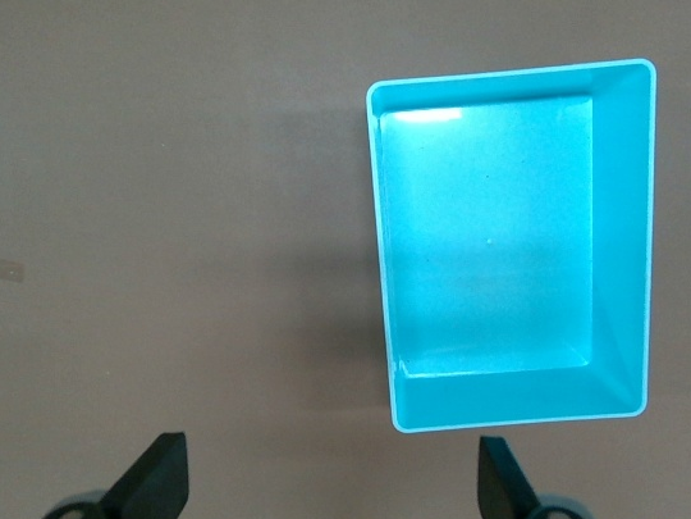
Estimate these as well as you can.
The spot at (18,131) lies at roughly 542 millimetres from the camera.
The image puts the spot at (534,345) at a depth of 544 millimetres.
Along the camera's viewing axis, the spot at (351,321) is 553 millimetres out.
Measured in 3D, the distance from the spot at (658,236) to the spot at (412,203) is 268 millimetres.
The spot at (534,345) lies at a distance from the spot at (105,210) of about 495 millimetres.
